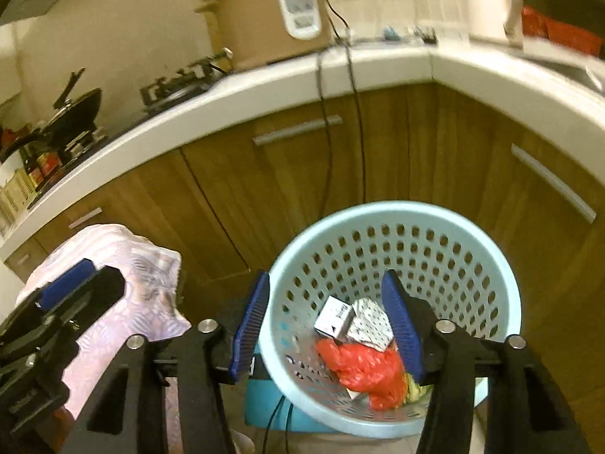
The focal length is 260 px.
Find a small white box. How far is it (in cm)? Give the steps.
Pixel: (334, 315)
Opposite edges: (319, 311), (349, 326)
Span in the image = √((349 − 319)² + (326 − 311)²) = 34 px
Physical span ≈ 4.7 cm
Distance from the camera = focal length × physical span ÷ span in the image = 260 × 4.7 ÷ 34 = 35.9 cm
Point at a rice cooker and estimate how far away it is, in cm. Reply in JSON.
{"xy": [270, 11], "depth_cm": 37.0}
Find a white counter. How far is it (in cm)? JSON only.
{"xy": [370, 65], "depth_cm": 33.8}
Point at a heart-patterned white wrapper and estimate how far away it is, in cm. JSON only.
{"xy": [370, 325], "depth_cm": 33.7}
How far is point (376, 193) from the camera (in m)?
0.52
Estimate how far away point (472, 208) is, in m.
0.41
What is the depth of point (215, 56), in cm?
45.6
